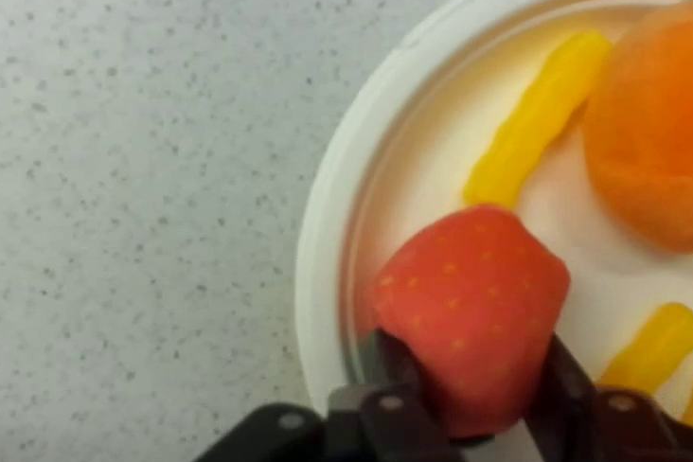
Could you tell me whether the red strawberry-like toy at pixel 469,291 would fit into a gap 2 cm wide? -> no
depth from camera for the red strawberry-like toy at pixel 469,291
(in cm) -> 14.8 cm
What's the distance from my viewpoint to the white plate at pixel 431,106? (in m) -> 0.171 m
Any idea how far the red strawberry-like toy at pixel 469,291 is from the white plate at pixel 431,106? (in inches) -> 2.0 in
